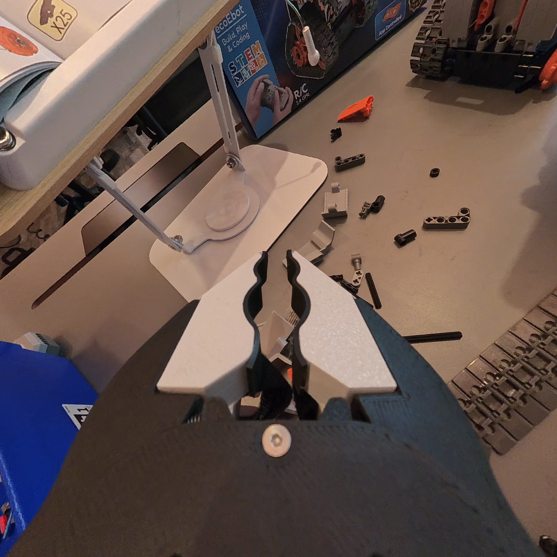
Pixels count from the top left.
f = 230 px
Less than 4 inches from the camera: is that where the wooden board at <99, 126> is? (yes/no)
no
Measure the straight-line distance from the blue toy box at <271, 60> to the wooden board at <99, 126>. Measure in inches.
about 10.2 inches
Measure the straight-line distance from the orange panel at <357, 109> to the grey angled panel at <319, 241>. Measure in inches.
about 7.4 inches
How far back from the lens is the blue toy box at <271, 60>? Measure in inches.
about 11.5 inches
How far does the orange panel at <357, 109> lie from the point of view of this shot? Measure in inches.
about 11.1 inches
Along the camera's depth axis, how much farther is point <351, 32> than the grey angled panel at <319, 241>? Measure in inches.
about 3.6 inches
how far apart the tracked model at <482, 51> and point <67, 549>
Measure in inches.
about 15.3 inches
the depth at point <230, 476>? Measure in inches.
about 1.7 inches
